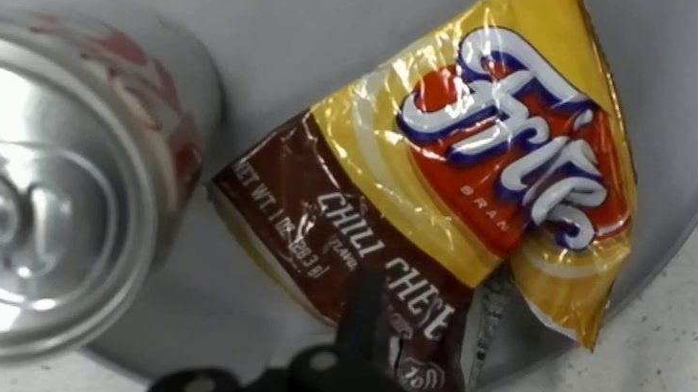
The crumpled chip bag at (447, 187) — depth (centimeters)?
About 21 cm.
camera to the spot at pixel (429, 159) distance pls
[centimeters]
About 21 cm.
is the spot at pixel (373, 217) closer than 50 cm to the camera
Yes.
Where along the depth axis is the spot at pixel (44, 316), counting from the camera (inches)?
About 5 in.
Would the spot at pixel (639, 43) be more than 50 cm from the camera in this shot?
No.
